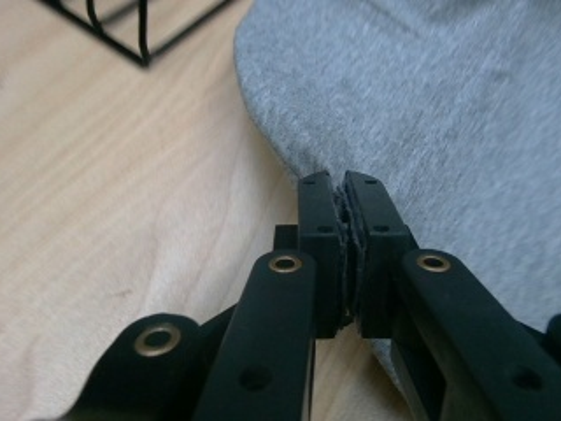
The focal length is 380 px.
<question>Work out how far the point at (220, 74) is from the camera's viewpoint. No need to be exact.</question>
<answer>17 centimetres</answer>
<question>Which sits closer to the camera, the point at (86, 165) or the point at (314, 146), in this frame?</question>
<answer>the point at (314, 146)</answer>
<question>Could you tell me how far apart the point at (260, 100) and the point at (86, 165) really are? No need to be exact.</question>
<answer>7 centimetres</answer>
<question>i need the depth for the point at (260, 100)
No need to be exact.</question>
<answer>13 centimetres</answer>
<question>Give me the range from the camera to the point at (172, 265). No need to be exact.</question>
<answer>13 centimetres</answer>
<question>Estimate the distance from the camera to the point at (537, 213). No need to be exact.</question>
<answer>12 centimetres</answer>
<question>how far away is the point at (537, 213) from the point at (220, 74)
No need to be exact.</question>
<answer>14 centimetres</answer>
